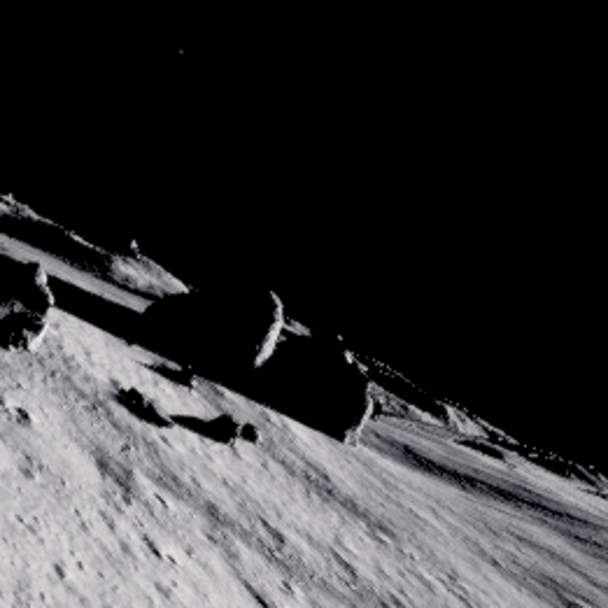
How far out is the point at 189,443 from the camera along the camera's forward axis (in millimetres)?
29781

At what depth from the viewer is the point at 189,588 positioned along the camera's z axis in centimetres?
1640

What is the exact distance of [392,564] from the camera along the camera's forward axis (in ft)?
104

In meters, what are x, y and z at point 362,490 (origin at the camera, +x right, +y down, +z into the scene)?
(3.55, 11.67, 44.30)

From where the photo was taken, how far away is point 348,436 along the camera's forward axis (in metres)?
58.7

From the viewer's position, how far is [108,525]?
1701cm

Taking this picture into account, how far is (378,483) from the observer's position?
49.5 meters

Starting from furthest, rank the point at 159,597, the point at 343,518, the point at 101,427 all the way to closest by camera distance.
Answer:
the point at 343,518, the point at 101,427, the point at 159,597

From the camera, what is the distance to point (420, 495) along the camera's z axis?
5478 centimetres

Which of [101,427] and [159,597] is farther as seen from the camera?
[101,427]

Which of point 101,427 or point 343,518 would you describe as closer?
point 101,427

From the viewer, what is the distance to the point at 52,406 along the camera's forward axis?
2287 cm

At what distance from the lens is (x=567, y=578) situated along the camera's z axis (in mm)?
50138

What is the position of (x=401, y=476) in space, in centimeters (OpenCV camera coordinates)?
(796, 1446, 5942)

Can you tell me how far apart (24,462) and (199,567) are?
16.5 ft

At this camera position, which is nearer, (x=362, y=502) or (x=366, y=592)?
(x=366, y=592)

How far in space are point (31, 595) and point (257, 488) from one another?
18202 mm

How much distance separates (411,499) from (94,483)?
35150mm

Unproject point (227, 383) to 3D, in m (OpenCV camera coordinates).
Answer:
(-5.04, 5.57, 48.38)

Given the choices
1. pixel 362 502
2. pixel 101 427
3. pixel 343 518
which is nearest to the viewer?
pixel 101 427

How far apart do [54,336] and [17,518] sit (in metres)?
18.5

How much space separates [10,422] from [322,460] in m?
29.0

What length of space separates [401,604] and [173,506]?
34.0 feet
